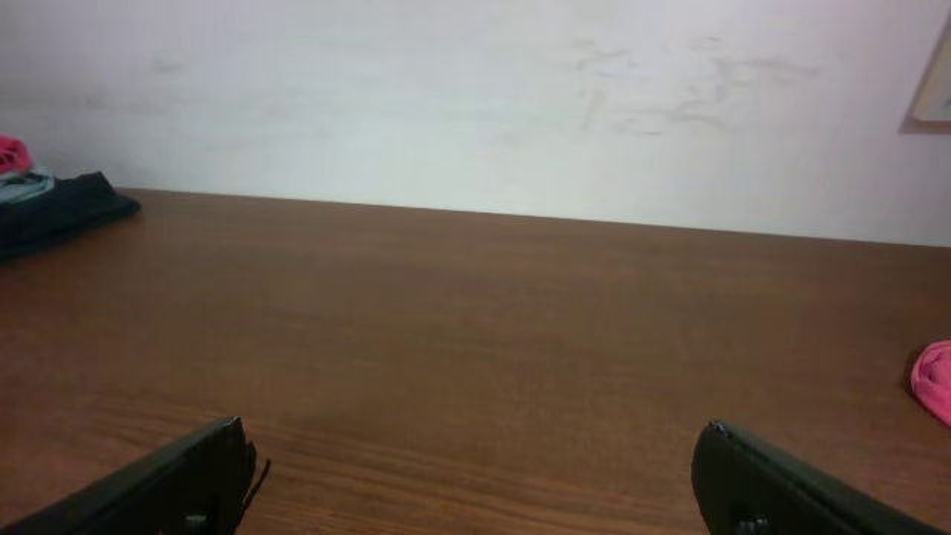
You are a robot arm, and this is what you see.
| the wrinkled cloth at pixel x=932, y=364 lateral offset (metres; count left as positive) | -0.343 |
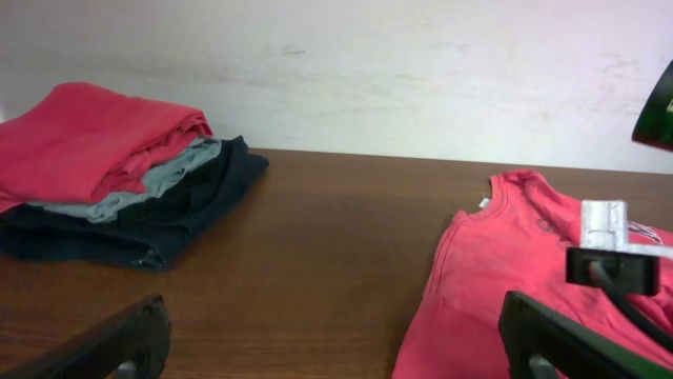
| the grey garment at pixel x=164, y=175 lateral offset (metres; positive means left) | +0.204 |
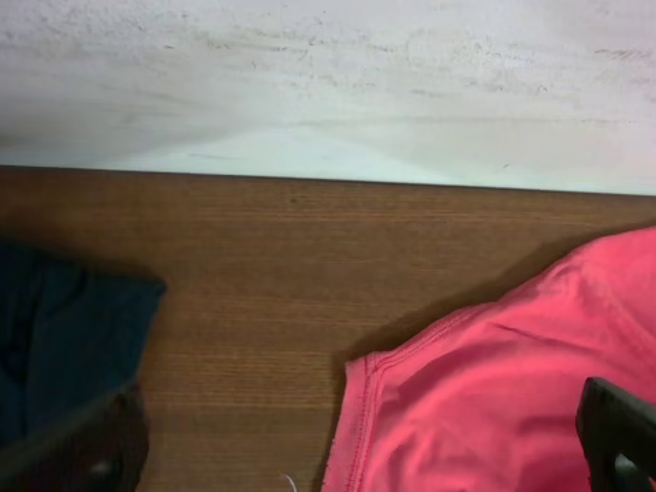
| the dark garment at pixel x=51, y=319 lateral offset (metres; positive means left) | +0.156 |
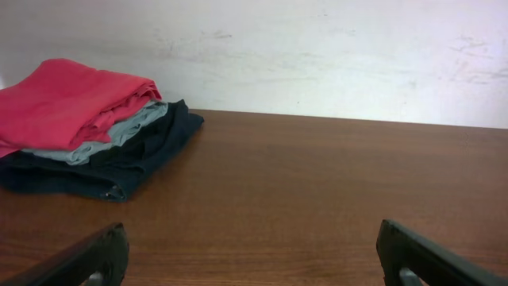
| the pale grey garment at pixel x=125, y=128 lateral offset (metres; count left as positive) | +0.201 |
